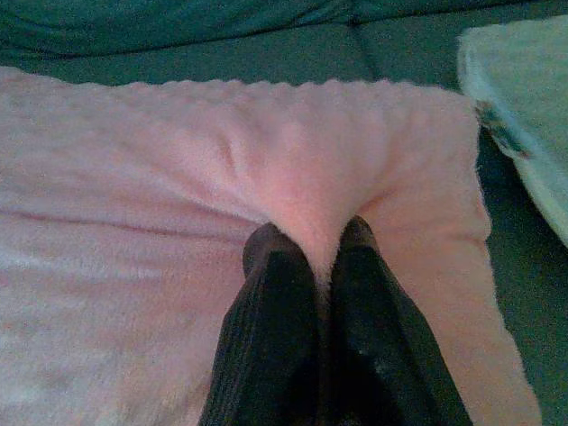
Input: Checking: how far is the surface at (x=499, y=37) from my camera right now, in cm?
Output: 28.0 centimetres
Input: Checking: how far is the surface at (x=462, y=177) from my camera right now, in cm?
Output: 13.4 centimetres
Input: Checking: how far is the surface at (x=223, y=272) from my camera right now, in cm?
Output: 9.8 centimetres
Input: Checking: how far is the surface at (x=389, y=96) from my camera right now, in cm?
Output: 15.2 centimetres
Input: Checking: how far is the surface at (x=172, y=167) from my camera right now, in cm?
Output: 11.5 centimetres
